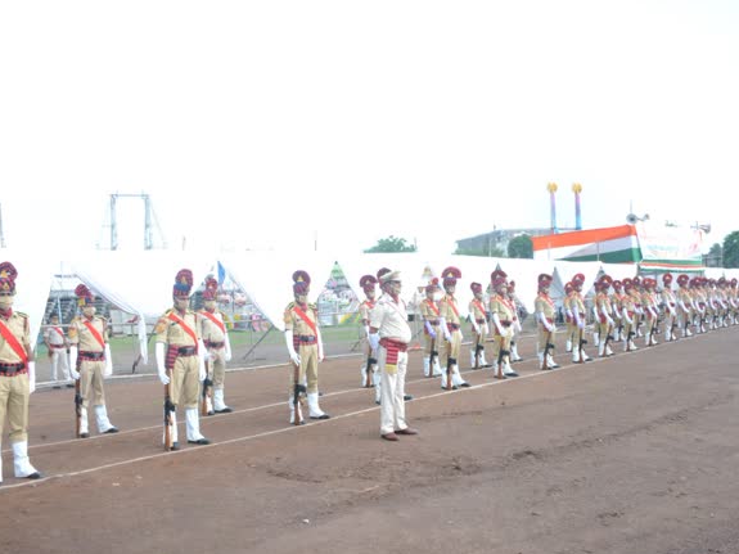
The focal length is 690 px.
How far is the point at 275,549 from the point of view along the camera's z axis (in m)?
4.93

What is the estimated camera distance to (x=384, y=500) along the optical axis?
238 inches

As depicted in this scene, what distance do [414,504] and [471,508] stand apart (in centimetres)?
49

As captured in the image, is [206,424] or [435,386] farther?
[435,386]

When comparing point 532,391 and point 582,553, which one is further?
point 532,391

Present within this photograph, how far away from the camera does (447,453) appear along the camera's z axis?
778 cm

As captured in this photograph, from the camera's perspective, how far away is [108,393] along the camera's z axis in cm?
1419

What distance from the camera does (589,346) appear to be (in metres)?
22.4

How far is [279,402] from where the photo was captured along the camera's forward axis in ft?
40.1

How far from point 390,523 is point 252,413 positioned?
618cm

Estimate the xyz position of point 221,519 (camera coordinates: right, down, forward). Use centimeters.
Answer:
(-120, 198, 565)

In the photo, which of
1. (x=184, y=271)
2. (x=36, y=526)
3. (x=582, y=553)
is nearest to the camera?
(x=582, y=553)

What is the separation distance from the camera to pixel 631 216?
41.7 meters

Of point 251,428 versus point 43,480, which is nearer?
point 43,480

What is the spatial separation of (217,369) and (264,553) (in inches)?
263

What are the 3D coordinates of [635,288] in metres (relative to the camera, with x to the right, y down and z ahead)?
(8.41, 0.37, 21.54)

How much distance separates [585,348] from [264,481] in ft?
54.2

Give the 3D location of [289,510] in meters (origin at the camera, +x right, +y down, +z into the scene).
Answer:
(-0.67, 1.98, 5.84)

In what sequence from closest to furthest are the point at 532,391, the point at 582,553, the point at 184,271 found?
1. the point at 582,553
2. the point at 184,271
3. the point at 532,391

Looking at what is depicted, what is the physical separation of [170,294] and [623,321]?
12.9 metres

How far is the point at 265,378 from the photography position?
16.1m

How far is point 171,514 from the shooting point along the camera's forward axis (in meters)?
5.83

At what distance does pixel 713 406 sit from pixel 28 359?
914 centimetres
